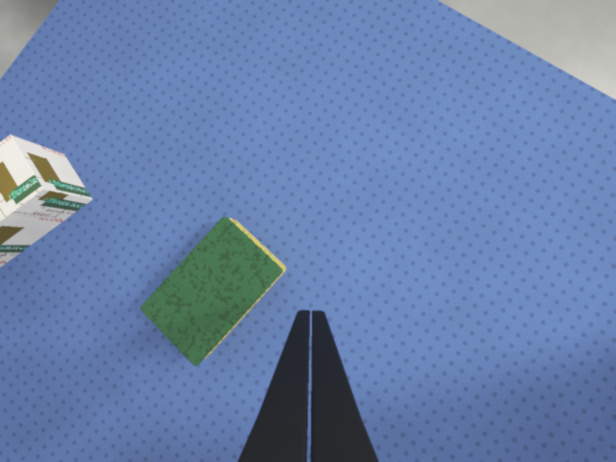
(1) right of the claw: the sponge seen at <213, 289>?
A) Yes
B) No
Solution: B) No
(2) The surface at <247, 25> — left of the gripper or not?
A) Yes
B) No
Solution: A) Yes
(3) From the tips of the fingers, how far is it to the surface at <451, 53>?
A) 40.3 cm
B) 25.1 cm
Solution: B) 25.1 cm
